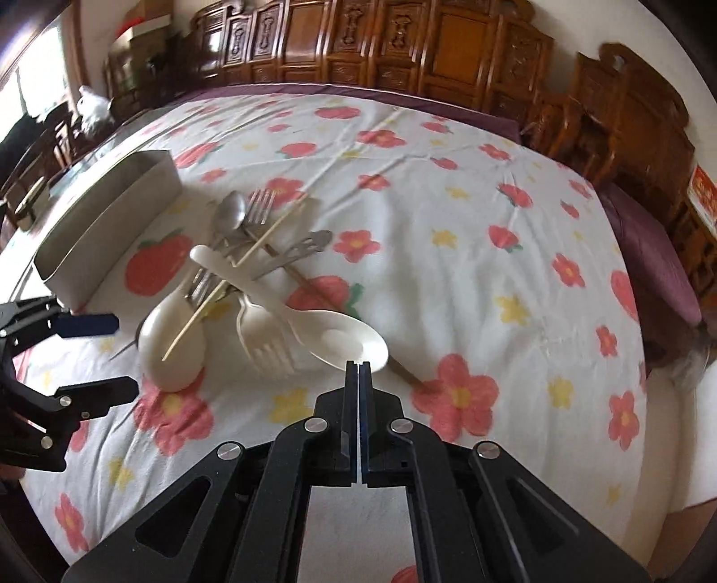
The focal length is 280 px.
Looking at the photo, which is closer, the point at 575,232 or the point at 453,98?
the point at 575,232

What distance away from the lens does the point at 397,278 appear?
0.201 m

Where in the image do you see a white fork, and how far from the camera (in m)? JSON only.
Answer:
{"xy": [265, 337], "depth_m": 0.155}

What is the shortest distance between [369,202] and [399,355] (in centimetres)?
15.3

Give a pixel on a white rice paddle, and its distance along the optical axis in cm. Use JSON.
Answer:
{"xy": [345, 337], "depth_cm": 16.9}

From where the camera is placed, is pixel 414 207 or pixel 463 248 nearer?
pixel 463 248

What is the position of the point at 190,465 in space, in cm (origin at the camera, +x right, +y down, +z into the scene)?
(-10.0, 9.8, 12.2)

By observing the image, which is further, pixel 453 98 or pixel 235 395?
pixel 453 98

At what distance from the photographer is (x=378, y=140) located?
333mm

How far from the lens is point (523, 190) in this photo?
290 mm

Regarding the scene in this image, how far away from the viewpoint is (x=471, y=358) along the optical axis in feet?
0.551

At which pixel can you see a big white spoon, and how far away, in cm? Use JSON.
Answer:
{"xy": [172, 373], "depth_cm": 13.9}

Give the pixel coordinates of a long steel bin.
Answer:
(103, 215)

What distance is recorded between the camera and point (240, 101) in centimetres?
48.1

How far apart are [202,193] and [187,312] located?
0.179m

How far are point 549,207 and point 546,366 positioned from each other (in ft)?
0.752

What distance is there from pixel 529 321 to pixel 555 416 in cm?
7.7

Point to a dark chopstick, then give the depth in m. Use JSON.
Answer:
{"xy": [403, 372], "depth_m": 0.163}

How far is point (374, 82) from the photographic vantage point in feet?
2.930

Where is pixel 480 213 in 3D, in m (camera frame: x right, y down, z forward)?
(0.126, -0.091, 0.252)

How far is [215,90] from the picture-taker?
3.388 feet

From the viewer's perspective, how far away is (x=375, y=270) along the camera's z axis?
20.5 centimetres
